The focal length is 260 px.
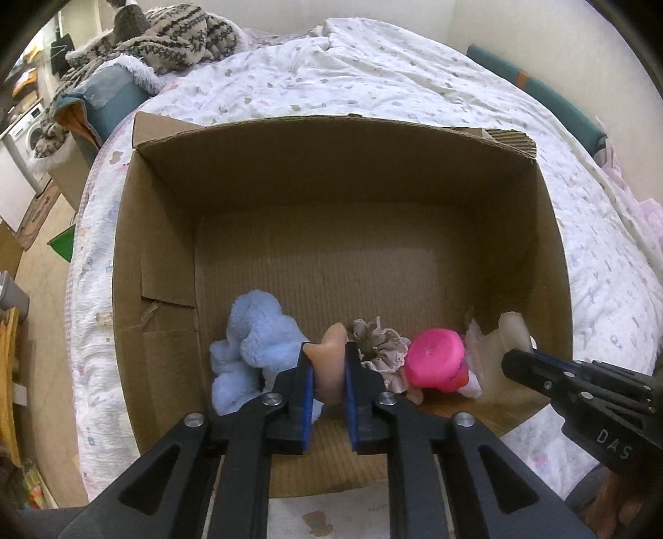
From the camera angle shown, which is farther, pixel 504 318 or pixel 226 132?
pixel 504 318

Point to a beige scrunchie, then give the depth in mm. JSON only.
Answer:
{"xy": [381, 348], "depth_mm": 166}

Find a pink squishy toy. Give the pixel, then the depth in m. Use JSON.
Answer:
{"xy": [435, 361], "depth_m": 0.152}

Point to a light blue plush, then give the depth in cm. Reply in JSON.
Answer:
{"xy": [253, 348], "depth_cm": 13.8}

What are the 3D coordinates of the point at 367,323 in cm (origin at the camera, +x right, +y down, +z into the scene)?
(3.1, 3.3, 20.1)

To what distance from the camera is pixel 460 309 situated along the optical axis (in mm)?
215

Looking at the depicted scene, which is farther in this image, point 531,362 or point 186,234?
point 186,234

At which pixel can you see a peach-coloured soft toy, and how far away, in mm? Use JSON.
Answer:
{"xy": [330, 365], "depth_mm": 106}

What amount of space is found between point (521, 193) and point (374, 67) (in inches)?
27.82

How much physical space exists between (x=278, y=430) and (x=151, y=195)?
0.14m

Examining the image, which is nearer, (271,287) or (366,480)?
(366,480)

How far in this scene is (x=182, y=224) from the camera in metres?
0.17

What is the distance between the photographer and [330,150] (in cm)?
13.9

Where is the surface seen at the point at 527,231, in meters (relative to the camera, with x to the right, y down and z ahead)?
(0.167, -0.042, 0.163)

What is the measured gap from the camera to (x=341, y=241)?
8.31 inches

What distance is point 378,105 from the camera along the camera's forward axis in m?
0.44

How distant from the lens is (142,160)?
0.343 feet

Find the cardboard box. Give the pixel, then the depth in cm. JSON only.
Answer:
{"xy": [166, 232], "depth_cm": 14.3}

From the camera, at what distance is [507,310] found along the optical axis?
0.20m

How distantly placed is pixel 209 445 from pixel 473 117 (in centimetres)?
76.8

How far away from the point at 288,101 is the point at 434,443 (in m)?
0.57

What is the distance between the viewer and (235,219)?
7.97 inches
